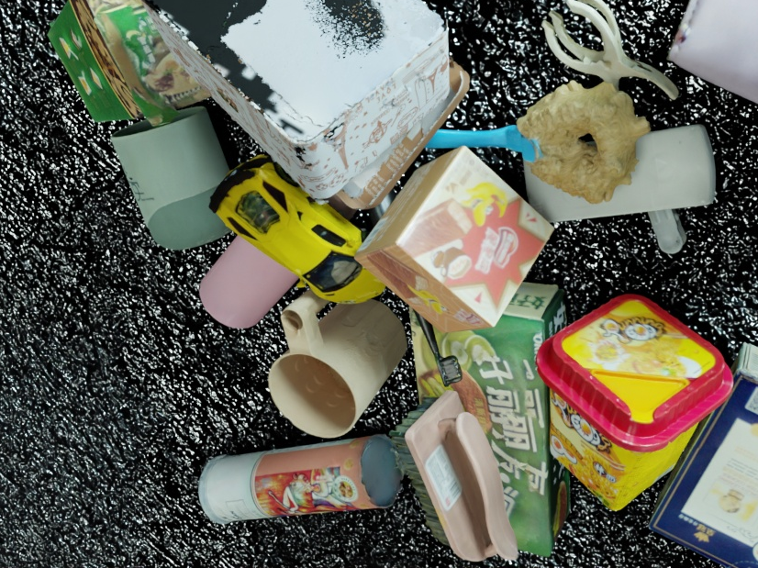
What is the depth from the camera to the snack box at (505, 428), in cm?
71.8
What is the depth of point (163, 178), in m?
0.696
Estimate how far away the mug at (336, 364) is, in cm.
72.4
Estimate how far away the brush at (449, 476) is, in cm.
67.8
